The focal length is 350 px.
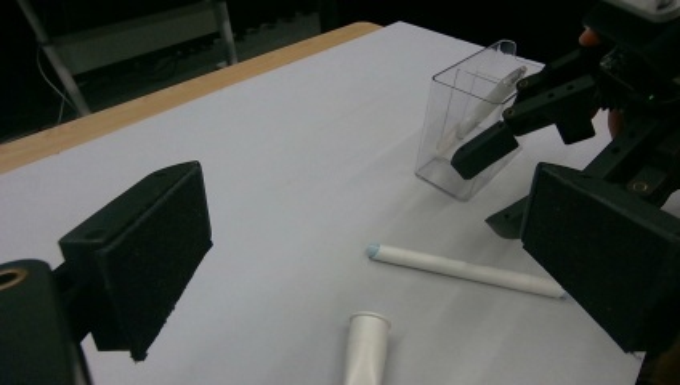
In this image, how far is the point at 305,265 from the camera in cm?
27.3

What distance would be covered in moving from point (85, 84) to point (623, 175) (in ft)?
7.621

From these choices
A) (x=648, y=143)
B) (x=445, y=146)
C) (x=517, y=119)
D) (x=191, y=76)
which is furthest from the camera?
(x=191, y=76)

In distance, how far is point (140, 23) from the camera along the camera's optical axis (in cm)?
154.4

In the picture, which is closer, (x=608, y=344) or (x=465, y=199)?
(x=608, y=344)

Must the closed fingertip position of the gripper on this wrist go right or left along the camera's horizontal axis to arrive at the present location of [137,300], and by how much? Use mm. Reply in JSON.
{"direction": "left", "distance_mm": 46}

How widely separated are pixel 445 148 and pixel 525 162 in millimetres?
119

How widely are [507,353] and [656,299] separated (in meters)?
0.194

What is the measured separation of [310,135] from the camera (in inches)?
15.78

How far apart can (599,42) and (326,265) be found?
22.8 centimetres

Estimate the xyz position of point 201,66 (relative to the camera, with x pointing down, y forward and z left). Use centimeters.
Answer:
(-75.3, 206.7, 82.9)

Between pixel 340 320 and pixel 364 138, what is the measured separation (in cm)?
21.8

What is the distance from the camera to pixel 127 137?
39.9cm

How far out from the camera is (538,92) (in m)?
0.222

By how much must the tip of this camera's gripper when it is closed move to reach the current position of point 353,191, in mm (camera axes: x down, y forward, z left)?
(-3, 222, -3)

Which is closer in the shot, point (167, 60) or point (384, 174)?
point (384, 174)

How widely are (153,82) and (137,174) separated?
187.7cm

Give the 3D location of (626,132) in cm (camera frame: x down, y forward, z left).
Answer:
(-3.0, 17.1, -14.2)

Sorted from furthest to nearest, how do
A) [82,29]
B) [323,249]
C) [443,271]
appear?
[82,29], [323,249], [443,271]

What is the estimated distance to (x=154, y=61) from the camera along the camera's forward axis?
2054 millimetres

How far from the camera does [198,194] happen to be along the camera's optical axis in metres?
0.081

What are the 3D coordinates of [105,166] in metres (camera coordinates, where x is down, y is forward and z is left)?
(-0.028, 0.364, 0.248)

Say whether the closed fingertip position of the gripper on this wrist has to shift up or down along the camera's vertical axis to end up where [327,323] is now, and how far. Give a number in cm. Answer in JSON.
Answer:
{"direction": "down", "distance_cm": 8.8}

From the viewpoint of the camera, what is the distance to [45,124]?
157.1 centimetres

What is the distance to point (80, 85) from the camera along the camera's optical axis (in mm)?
1855

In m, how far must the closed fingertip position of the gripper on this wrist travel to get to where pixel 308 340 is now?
0.156
